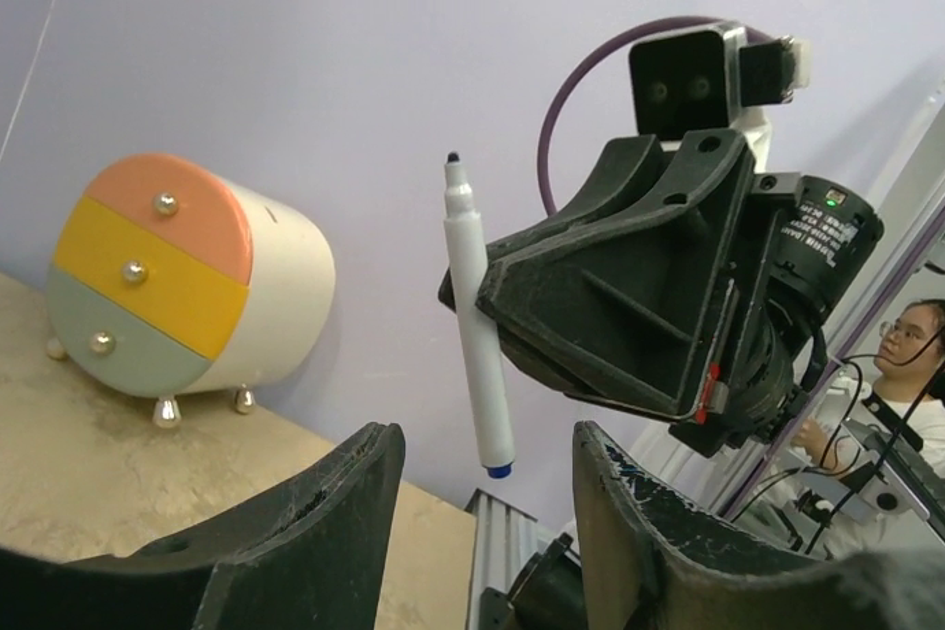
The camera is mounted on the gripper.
The forward distance from the fingertips along the gripper's pointing direction to the white pen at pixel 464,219 is 3 centimeters.
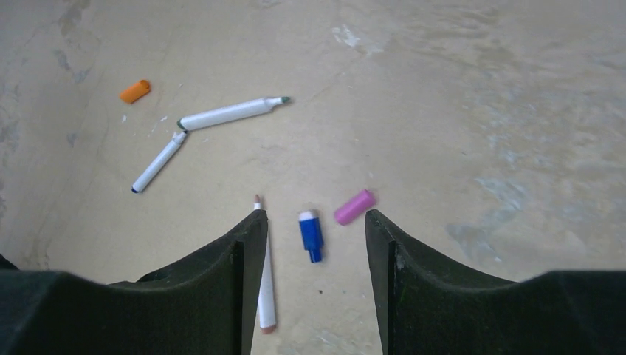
The forward distance from the fingertips along the gripper's pointing direction to the white pen at pixel 175,143 is 13 centimeters.
